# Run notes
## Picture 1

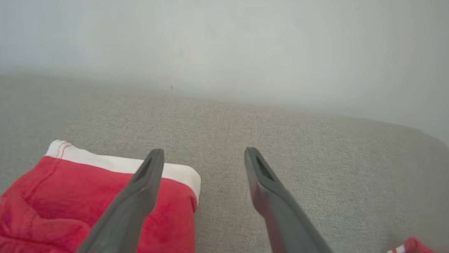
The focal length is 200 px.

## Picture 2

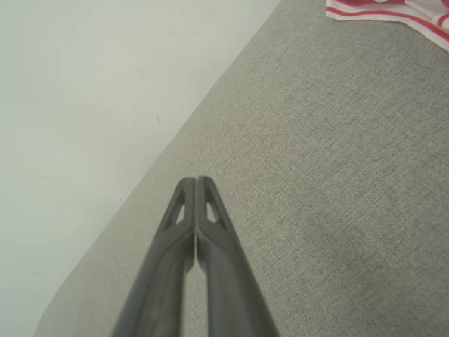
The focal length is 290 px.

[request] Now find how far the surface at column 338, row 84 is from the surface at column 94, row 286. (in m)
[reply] About 0.439m, straight-line.
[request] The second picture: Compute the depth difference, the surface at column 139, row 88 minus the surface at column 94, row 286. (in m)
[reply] 0.134m behind.
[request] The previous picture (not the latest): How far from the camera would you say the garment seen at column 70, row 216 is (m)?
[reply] The garment seen at column 70, row 216 sits about 0.143m away.
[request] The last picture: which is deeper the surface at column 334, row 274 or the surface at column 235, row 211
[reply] The surface at column 235, row 211.
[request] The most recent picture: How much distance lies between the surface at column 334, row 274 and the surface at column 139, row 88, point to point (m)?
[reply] Approximately 0.516m.
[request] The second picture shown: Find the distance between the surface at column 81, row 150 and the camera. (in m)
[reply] The camera is 0.602m from the surface at column 81, row 150.
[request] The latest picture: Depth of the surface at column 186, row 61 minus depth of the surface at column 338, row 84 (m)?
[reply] Roughly 0.326m farther from the camera.
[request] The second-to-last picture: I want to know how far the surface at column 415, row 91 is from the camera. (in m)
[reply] Around 0.443m.
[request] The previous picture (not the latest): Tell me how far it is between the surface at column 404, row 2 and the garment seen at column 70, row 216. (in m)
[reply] Straight line: 0.524m.
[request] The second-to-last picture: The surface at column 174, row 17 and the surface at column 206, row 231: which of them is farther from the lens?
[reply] The surface at column 174, row 17 is farther.
